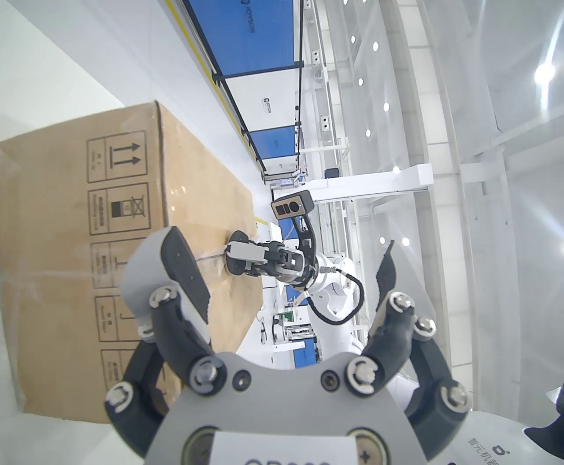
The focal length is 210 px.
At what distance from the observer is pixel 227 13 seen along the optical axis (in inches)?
71.08

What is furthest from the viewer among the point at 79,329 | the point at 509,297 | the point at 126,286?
the point at 509,297

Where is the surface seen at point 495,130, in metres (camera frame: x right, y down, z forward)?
(3.786, -1.868, 3.530)

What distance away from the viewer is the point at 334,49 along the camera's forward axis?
5.540 meters

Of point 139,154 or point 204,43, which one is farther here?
point 204,43

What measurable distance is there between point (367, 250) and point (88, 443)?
22.927ft

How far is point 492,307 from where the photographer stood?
13.129 ft

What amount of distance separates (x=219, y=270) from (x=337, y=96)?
7.293m

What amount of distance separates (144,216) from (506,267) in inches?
218.07

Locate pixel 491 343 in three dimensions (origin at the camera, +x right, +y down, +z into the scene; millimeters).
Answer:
(4255, 2325, 4051)

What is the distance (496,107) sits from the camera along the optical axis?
3.403 m

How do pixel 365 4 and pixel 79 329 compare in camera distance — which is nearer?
pixel 79 329

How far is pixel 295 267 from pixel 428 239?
18.972 ft

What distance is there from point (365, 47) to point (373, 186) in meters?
3.631

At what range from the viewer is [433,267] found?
16.103 ft

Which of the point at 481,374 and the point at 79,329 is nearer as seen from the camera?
the point at 79,329

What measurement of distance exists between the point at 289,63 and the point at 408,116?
3.967 meters

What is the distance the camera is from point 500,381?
3.825m

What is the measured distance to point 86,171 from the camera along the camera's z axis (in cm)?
14.7

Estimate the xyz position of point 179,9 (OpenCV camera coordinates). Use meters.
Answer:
(-0.950, -1.940, 1.670)

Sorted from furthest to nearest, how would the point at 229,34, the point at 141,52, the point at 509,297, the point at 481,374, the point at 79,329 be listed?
the point at 481,374
the point at 509,297
the point at 229,34
the point at 141,52
the point at 79,329

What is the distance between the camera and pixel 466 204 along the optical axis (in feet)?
14.650

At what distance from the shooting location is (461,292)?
4491mm
